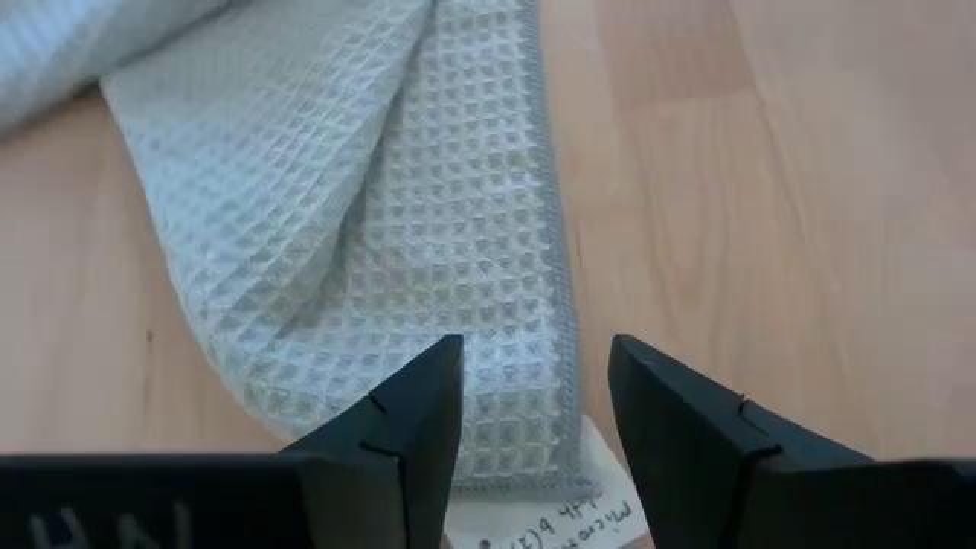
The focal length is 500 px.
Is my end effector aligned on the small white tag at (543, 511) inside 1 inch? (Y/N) N
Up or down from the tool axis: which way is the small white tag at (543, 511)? down
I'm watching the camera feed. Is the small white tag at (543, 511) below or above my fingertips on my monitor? below
